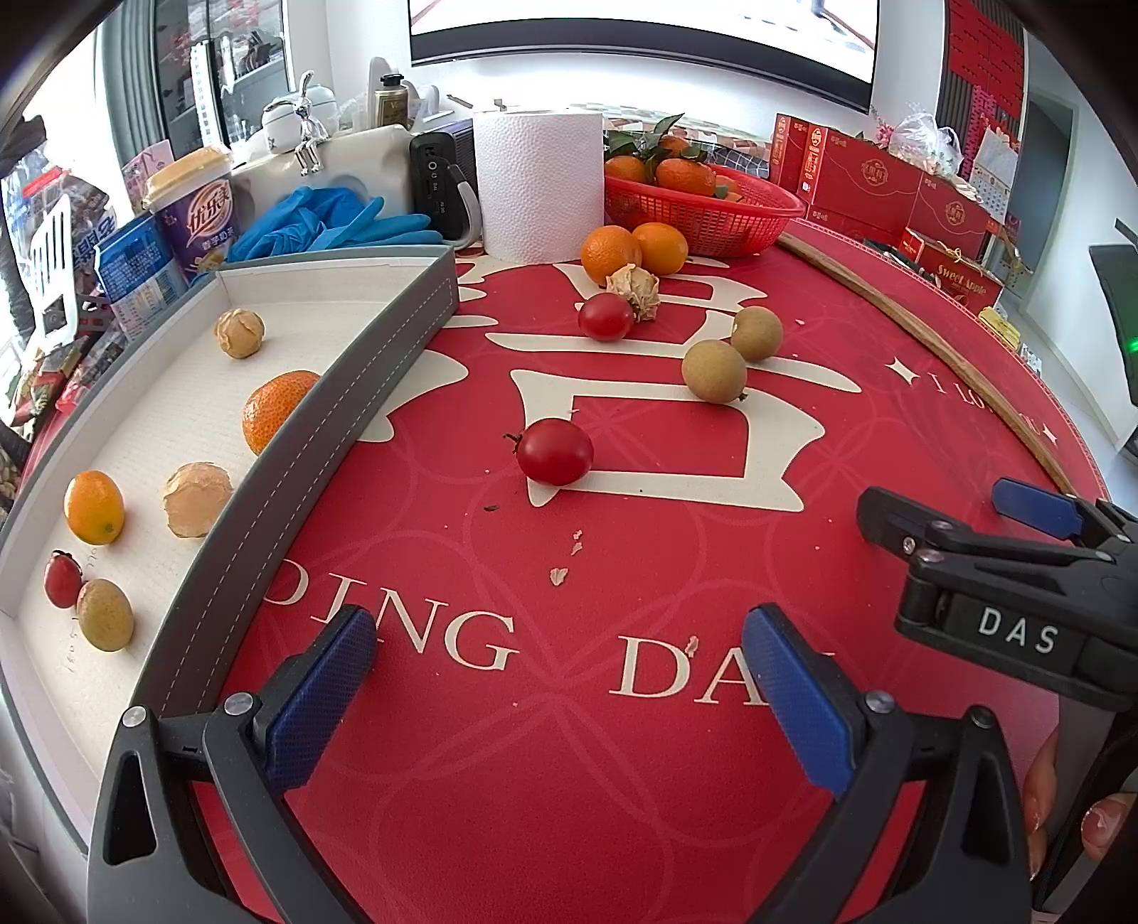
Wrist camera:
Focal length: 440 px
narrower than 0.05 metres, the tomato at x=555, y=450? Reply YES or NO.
YES
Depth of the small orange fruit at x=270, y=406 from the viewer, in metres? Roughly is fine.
It's about 0.12 metres away.
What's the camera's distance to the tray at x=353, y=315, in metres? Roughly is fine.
I'd say 0.21 metres.
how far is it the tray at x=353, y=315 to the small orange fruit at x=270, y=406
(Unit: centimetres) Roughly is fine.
approx 11 centimetres
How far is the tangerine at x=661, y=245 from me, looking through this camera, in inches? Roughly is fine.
About 9 inches.
